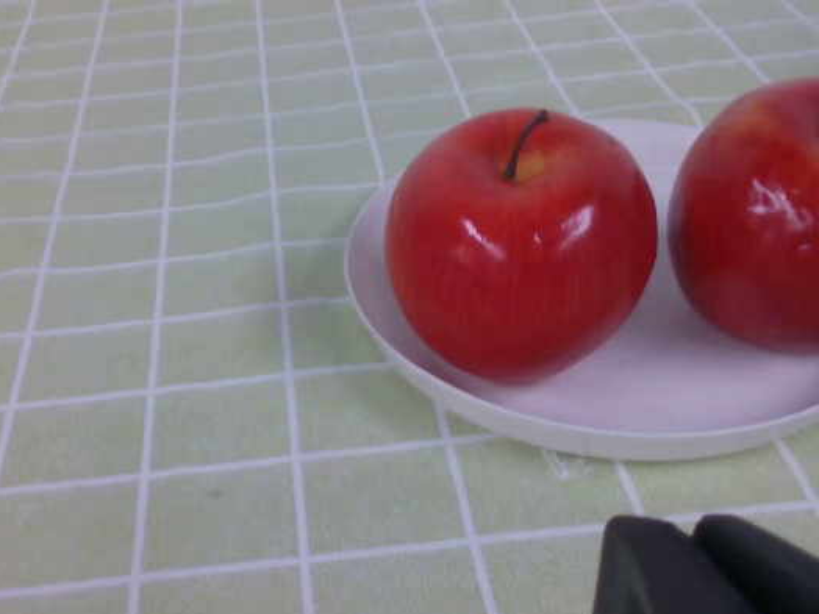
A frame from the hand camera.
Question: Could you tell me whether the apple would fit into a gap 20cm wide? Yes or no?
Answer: yes

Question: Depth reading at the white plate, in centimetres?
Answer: ~29.7cm

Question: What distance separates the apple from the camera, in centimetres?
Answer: ~26.2cm

